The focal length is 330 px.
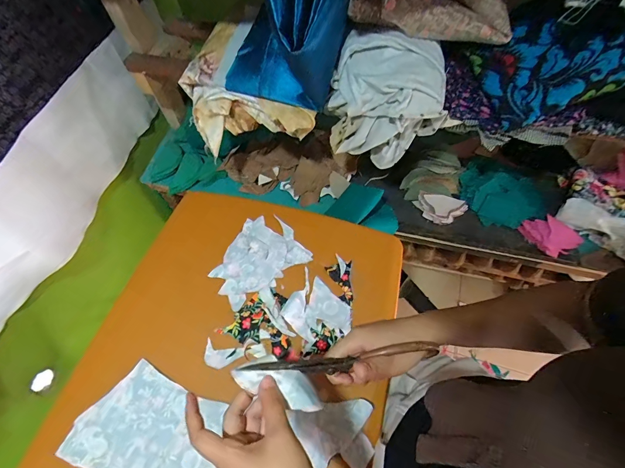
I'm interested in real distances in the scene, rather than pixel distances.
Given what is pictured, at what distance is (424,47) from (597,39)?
22.7 centimetres

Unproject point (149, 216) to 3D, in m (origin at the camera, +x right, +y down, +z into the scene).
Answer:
(-0.474, -0.052, 0.949)

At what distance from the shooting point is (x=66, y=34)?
637mm

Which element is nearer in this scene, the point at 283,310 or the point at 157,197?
the point at 283,310

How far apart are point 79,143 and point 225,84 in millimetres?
392

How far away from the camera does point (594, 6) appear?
1.283ft

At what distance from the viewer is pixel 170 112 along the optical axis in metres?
0.861

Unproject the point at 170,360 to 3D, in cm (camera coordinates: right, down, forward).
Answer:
(-37.9, 33.6, 87.5)

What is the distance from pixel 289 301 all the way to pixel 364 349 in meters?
0.248

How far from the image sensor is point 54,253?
68.5 centimetres

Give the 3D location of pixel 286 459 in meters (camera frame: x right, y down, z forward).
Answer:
(-0.021, 0.175, 0.255)

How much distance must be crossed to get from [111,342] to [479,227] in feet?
3.063

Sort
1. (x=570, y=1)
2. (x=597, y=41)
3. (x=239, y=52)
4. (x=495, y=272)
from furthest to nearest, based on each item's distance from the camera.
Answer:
(x=495, y=272), (x=239, y=52), (x=597, y=41), (x=570, y=1)

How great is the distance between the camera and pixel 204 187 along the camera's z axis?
82.2 centimetres

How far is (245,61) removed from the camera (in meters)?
0.569

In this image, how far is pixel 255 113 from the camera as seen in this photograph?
23.27 inches

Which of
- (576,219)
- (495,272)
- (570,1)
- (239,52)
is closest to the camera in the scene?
(570,1)

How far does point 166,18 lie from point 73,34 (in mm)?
293

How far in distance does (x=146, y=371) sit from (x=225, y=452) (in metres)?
0.334

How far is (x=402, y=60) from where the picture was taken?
51.6 cm

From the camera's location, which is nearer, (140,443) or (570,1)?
(570,1)

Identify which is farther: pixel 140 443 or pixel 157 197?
pixel 157 197

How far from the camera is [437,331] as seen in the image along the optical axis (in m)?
0.336
